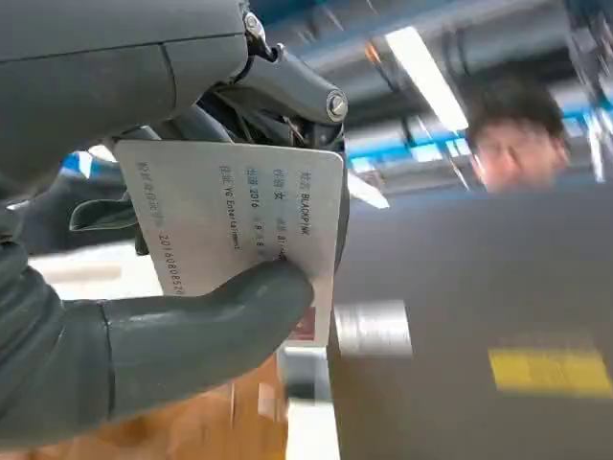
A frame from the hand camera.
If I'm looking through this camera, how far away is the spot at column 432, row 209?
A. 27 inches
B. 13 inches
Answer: B. 13 inches
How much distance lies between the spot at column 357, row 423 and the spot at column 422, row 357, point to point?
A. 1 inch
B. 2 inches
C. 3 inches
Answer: C. 3 inches
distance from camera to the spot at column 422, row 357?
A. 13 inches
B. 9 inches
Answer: A. 13 inches
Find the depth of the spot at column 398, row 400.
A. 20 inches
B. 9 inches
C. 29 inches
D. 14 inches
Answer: D. 14 inches
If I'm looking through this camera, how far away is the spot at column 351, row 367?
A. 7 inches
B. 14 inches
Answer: B. 14 inches
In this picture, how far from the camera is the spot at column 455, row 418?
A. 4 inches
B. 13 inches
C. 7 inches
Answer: B. 13 inches
